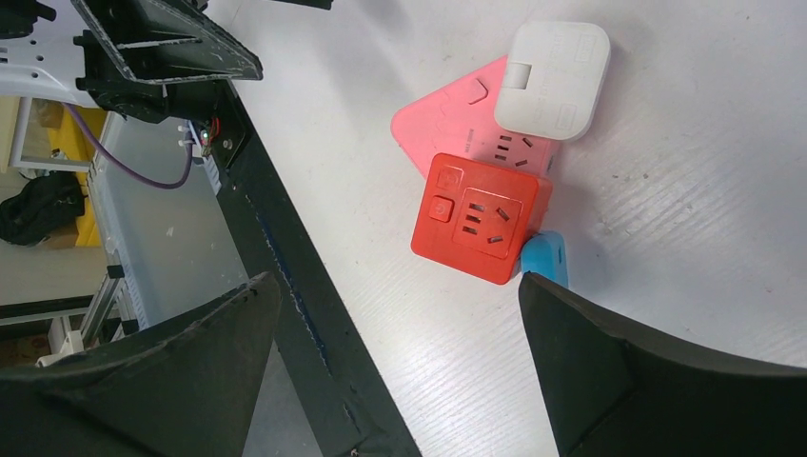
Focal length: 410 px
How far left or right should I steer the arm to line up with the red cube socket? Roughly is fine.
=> 4 cm to the right.
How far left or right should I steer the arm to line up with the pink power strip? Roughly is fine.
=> 3 cm to the right.
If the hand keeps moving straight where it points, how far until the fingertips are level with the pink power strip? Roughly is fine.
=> 15 cm.
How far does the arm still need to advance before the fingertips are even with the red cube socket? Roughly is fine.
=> 7 cm.
